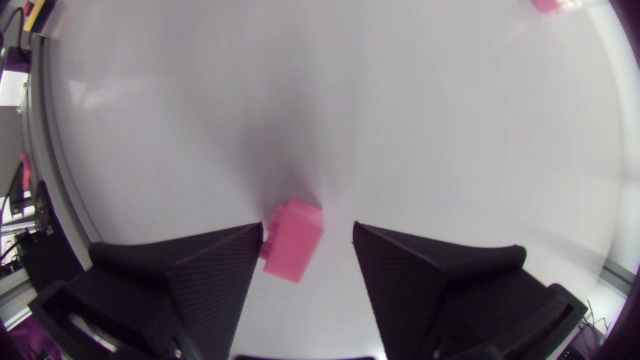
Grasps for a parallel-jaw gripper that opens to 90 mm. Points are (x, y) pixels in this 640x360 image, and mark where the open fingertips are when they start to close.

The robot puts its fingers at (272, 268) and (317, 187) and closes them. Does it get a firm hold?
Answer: Yes

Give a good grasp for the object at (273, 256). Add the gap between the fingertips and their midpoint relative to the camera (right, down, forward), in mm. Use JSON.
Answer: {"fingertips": [[254, 216], [332, 246]], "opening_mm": 46, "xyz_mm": [-10, 34, 119]}

